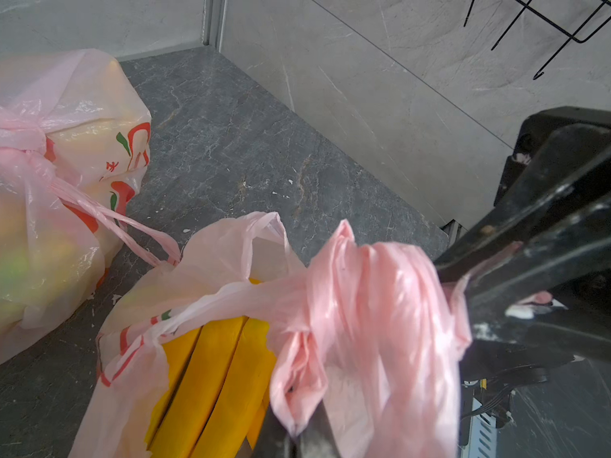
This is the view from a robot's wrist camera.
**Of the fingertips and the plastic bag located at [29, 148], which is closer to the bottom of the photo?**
the fingertips

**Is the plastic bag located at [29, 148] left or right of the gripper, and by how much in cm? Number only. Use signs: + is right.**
-20.3

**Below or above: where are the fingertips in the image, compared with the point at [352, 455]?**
above

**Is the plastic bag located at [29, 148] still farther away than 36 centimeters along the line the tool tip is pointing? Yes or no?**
no

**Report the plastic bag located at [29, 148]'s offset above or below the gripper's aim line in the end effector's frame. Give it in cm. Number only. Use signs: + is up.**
4.8

